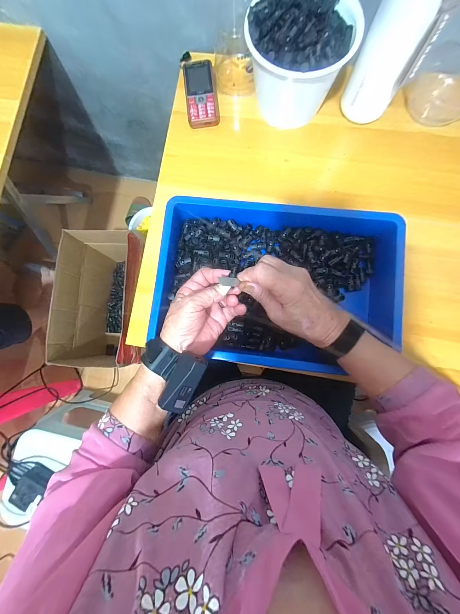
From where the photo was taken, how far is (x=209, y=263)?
393mm

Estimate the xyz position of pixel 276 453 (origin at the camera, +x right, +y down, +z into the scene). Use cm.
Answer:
(5.5, 17.3, 27.7)

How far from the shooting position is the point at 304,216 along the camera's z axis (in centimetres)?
42.0

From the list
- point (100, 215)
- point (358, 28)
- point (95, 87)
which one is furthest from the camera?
point (100, 215)

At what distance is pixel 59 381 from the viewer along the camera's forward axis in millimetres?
866

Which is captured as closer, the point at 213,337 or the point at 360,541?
the point at 360,541

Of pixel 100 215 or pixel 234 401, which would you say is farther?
pixel 100 215

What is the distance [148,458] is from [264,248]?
0.362 metres

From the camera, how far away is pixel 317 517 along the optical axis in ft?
0.639

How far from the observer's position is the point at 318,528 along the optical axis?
0.608 feet

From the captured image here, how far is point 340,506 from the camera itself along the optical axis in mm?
211

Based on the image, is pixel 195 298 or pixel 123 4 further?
pixel 123 4

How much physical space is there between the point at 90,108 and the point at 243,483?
975mm

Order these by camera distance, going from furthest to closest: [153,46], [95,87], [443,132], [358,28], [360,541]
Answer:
[95,87] > [153,46] > [443,132] > [358,28] > [360,541]

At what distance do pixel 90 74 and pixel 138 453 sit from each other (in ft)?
2.793

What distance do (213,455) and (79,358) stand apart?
692mm

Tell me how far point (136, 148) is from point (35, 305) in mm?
678

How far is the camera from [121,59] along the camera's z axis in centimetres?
53.9

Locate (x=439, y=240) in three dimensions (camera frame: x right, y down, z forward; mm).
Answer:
(389, -123, 435)

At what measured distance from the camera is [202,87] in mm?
448

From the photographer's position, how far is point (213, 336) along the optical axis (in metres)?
0.325

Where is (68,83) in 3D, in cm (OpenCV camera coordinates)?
(-43.1, -59.5, 62.4)

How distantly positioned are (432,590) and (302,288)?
0.253 meters
